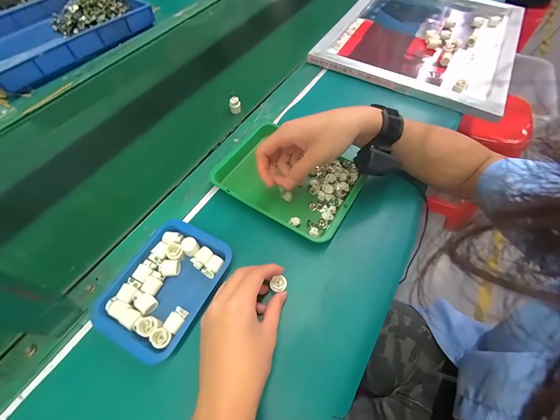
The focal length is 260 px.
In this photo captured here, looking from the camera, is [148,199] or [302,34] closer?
[148,199]

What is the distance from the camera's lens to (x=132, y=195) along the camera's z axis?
0.45 metres

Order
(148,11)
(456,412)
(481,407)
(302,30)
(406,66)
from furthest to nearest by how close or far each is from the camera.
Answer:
(302,30), (148,11), (406,66), (456,412), (481,407)

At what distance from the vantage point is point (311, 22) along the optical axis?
89.1cm

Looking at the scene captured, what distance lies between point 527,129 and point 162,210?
3.558 ft

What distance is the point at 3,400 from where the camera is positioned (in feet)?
0.92

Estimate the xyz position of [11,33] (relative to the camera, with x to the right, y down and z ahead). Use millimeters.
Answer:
(-642, -424, 618)

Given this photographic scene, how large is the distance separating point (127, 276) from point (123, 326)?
62mm

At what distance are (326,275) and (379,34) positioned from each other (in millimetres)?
600

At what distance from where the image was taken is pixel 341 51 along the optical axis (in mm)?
629

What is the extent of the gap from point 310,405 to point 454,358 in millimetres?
232

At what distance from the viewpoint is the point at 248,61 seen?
2.310 feet

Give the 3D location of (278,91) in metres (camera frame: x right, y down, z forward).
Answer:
(-0.003, -0.256, 0.559)

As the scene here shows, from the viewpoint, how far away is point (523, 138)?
0.81m

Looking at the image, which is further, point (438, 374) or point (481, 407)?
point (438, 374)

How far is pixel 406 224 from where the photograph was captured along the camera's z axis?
1.483 feet

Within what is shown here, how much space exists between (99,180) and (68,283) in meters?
0.17

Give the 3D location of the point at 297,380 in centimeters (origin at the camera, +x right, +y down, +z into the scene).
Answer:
(2.7, 26.6, 40.1)

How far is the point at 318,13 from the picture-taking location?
86.5 centimetres

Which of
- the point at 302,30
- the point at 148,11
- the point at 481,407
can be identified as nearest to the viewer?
the point at 481,407

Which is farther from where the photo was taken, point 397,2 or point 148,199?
point 397,2

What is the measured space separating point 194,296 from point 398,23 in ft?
2.64

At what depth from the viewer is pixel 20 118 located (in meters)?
0.50
